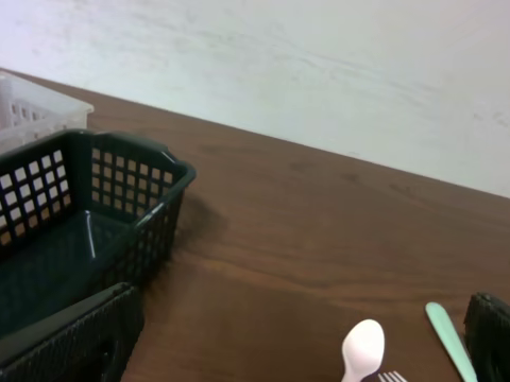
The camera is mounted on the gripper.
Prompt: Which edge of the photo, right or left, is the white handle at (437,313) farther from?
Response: left

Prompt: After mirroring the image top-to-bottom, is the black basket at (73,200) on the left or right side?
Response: left

